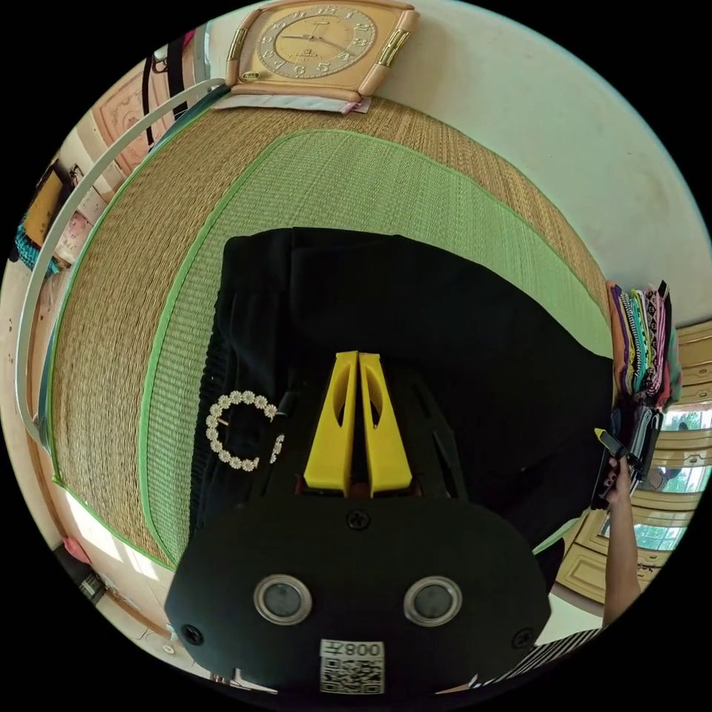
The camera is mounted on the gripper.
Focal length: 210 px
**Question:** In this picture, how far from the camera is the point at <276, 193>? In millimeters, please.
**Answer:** 211mm

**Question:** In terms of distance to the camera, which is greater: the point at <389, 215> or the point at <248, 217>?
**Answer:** The point at <389, 215>

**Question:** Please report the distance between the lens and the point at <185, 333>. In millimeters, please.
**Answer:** 178mm

